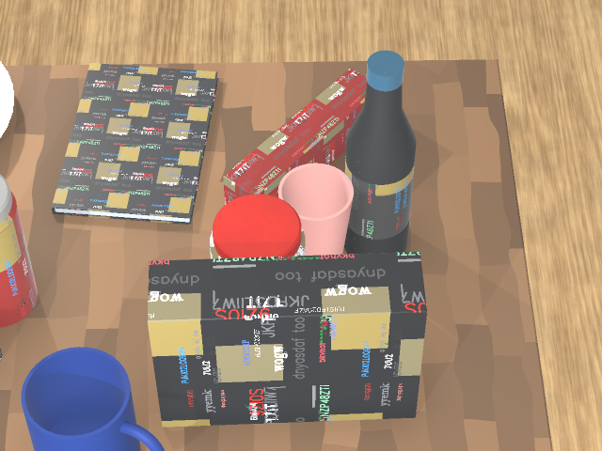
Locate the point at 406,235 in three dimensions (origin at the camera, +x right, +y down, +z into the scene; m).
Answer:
(0.096, 0.009, 1.354)

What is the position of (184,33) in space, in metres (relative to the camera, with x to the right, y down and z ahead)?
(-0.222, -0.368, 2.848)

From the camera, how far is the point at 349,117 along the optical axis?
4.645 feet

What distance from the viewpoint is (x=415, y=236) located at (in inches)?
54.40

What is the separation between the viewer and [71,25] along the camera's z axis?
286.1 cm

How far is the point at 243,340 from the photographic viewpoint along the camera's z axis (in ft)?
3.797

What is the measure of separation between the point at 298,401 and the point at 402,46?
1.678 meters

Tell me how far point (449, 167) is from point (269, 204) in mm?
275

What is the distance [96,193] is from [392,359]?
1.211 ft

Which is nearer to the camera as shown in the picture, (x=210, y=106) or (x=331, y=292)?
(x=331, y=292)

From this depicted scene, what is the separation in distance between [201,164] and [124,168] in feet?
0.244

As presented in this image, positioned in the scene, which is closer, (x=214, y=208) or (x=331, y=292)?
(x=331, y=292)

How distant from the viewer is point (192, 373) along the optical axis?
1190mm

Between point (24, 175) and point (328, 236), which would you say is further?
point (24, 175)

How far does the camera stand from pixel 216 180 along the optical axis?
1.425 meters

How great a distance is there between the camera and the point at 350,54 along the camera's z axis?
281.2cm

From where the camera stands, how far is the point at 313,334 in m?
1.156

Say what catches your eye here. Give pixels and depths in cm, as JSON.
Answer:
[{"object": "bottle", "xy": [380, 162], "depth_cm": 125.0}, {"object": "box", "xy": [301, 139], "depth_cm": 139.1}]
